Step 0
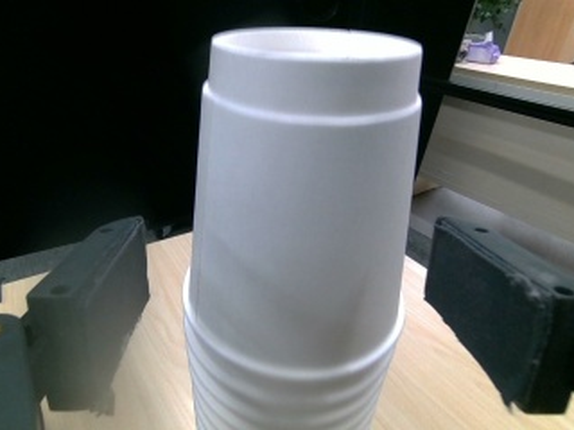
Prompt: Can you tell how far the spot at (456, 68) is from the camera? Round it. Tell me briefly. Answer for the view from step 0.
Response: Around 1.6 m.

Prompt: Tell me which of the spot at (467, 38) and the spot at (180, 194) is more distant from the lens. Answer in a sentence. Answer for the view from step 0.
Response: My answer is the spot at (467, 38).

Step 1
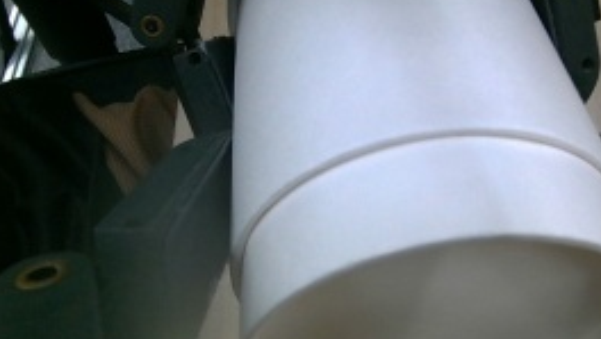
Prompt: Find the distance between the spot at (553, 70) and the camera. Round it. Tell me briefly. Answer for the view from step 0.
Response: About 1.6 m.

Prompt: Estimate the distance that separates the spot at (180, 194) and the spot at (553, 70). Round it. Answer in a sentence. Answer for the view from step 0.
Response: The distance is about 1.5 m.

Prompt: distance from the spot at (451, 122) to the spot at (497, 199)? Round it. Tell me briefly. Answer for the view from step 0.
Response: roughly 0.4 m

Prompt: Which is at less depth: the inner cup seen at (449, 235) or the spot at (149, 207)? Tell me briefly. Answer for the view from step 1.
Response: Closer: the inner cup seen at (449, 235)

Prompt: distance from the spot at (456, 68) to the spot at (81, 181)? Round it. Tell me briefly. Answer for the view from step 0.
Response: 1.5 m or so.

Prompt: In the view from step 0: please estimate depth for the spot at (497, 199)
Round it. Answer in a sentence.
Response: It's roughly 1.6 m from the lens.

